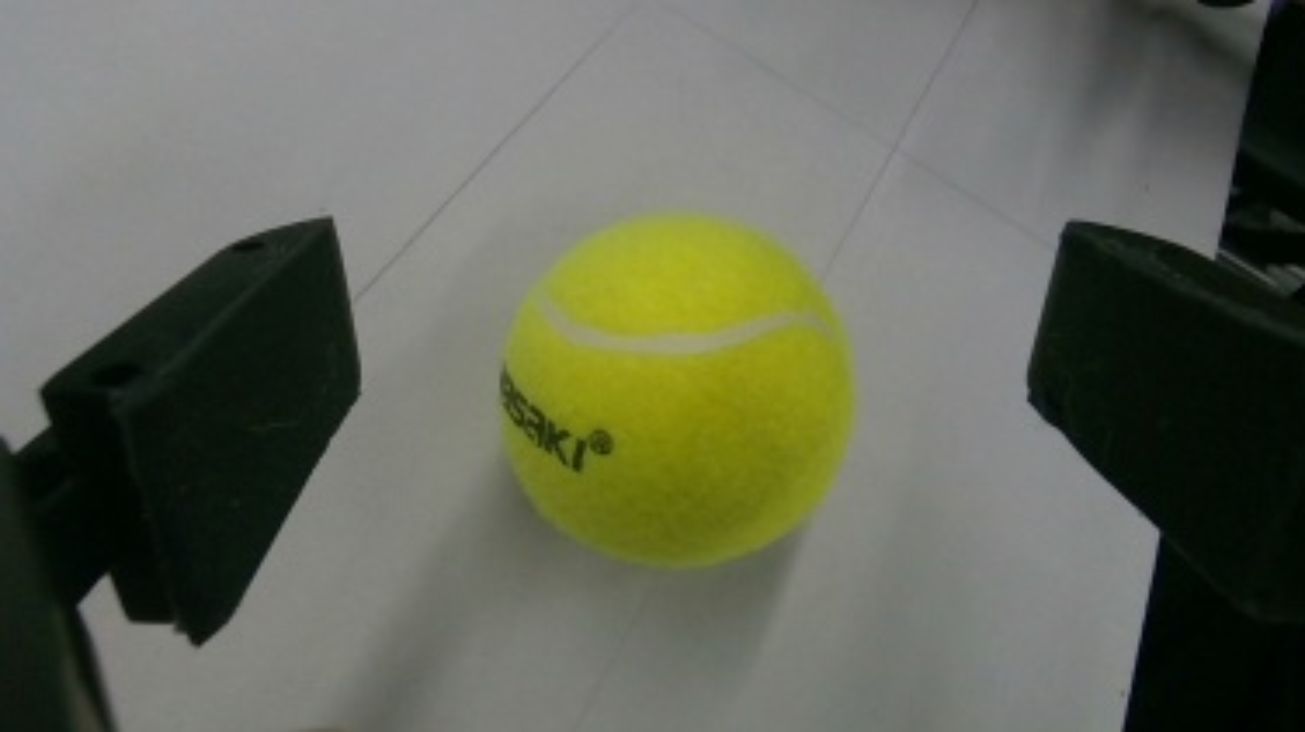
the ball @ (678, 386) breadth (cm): 6
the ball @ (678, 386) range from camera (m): 0.12
